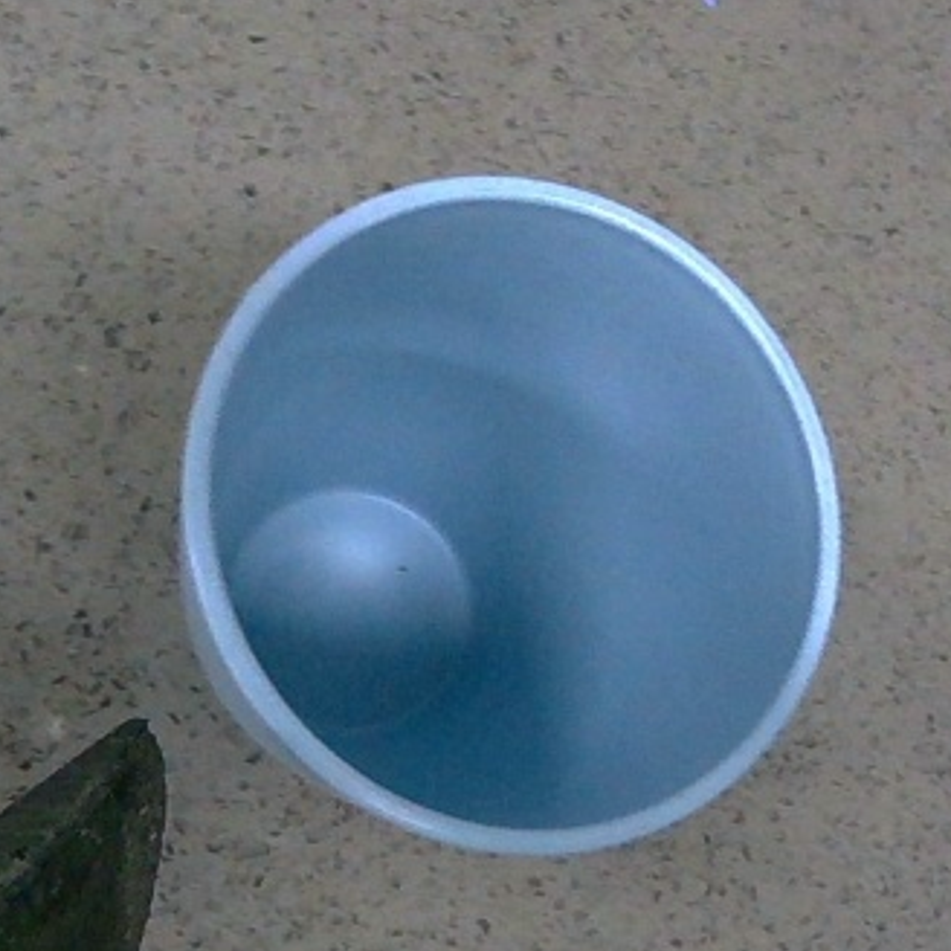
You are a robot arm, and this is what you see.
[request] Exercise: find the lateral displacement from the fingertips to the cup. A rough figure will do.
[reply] left: 12 mm
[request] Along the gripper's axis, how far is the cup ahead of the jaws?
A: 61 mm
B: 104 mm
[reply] B
